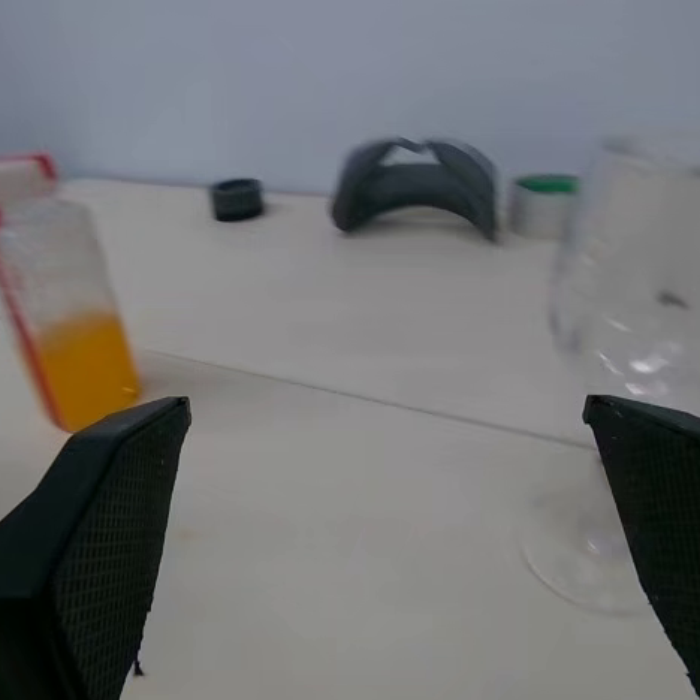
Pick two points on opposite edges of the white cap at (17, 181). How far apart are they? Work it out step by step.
Real size: about 2.1 cm
Edges: (11, 157), (22, 199)
Apparent size = sqrt((22 - 11)^2 + (199 - 157)^2) = 43 px
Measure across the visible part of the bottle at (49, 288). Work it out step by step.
Real size: about 5.6 cm
Edges: (5, 305), (104, 267)
Apparent size = sqrt((104 - 5)^2 + (305 - 267)^2) = 106 px
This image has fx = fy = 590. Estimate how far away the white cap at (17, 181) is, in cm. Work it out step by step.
Depth = focal length * real size / apparent size = 590 * 2.1 / 43 = 28.8 cm
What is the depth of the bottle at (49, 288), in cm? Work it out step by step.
Depth = focal length * real size / apparent size = 590 * 5.6 / 106 = 31.2 cm
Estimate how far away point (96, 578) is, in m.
0.064
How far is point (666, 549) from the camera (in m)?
0.080
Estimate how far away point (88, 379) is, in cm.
35.4
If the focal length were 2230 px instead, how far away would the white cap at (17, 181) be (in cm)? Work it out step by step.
Depth = focal length * real size / apparent size = 2230 * 2.1 / 43 = 108.9 cm
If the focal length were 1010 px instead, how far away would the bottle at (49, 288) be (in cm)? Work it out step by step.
Depth = focal length * real size / apparent size = 1010 * 5.6 / 106 = 53.4 cm
